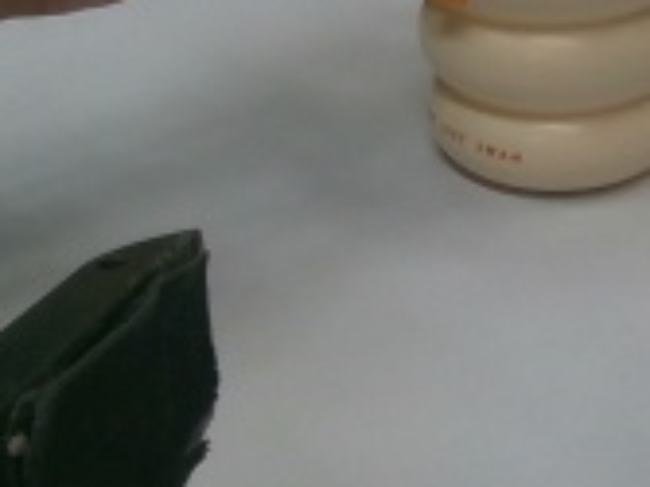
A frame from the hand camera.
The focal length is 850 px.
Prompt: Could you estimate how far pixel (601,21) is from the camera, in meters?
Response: 0.258 m.

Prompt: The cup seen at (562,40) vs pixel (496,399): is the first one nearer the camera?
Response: No.

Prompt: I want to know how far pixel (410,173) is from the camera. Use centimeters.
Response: 32.8 cm.

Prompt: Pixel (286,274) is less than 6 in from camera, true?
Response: No.

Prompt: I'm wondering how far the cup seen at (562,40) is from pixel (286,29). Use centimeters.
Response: 22.9 cm.

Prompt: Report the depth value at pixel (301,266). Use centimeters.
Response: 29.2 cm.

